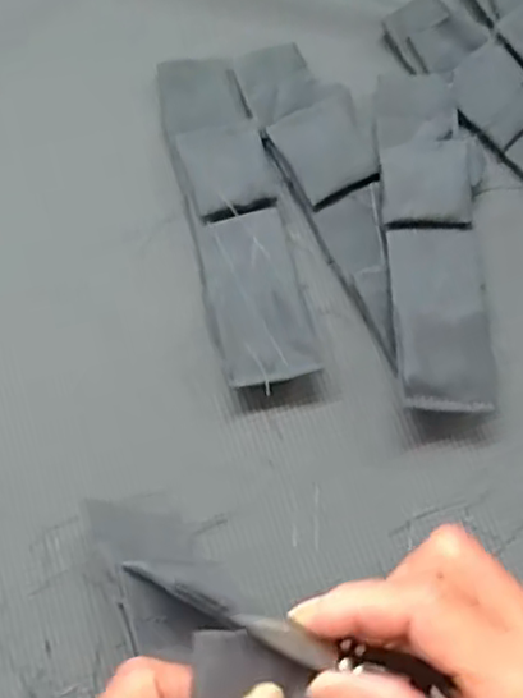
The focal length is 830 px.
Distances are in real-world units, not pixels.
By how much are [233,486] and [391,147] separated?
0.199 meters

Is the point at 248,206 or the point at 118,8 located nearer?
the point at 248,206

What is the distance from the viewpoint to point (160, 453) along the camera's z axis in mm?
397

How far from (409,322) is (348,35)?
20.0 cm

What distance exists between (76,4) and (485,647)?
1.386 feet

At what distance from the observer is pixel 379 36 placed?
491 mm

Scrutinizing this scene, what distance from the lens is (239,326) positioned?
404mm

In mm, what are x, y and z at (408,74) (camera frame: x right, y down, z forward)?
(83, -156, 475)

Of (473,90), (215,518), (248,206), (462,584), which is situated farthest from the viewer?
(473,90)

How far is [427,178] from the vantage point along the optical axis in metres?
0.431

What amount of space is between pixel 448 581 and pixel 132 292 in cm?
24.2

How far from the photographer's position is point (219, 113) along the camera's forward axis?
454 millimetres

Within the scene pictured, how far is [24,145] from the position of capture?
1.494ft

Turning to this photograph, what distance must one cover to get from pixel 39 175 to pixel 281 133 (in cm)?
13.5

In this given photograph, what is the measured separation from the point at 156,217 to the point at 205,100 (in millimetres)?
75

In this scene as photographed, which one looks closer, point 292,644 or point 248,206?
point 292,644

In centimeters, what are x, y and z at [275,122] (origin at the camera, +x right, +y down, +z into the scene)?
(0.8, -12.5, 45.6)

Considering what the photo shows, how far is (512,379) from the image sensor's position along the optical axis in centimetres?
42.1

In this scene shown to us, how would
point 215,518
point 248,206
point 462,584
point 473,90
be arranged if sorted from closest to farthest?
point 462,584, point 215,518, point 248,206, point 473,90

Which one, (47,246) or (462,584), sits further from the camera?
(47,246)

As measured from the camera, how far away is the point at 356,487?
0.397 meters

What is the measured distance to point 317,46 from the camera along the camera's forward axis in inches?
19.09

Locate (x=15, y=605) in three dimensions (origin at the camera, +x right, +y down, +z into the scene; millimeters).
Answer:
(-110, 114, 363)
